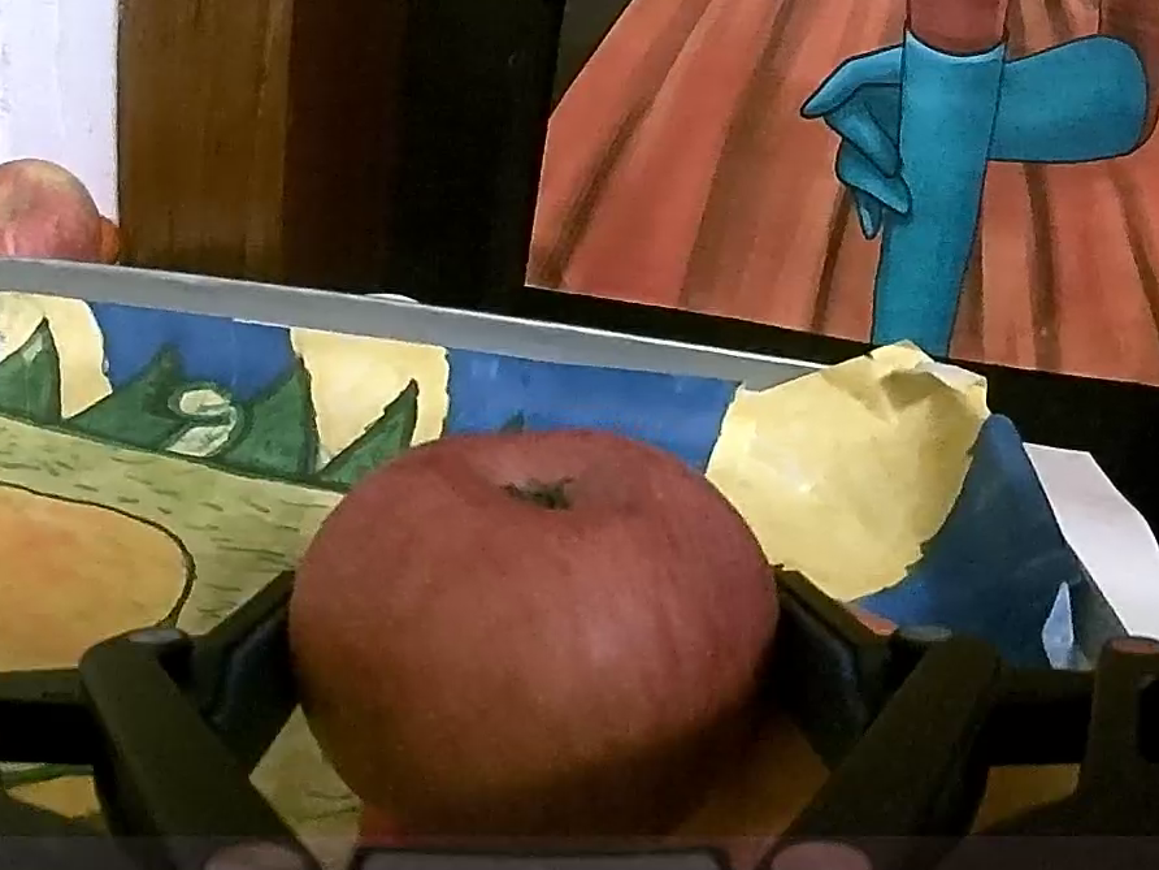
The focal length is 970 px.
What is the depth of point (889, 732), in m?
0.082
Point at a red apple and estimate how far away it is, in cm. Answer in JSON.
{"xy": [533, 630], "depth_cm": 10.6}
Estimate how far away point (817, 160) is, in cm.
60.2
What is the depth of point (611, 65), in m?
0.583
